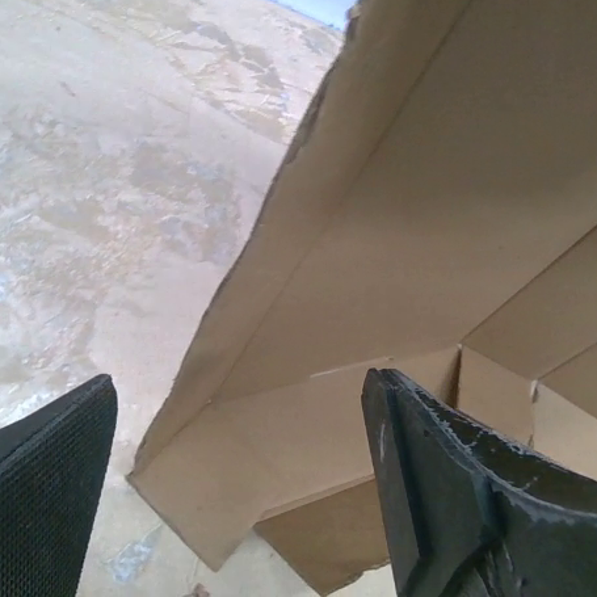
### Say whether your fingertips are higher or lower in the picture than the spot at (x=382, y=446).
higher

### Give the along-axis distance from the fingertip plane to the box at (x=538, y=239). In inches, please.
5 inches

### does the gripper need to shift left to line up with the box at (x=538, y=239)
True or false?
false

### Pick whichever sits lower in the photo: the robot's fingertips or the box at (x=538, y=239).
the robot's fingertips

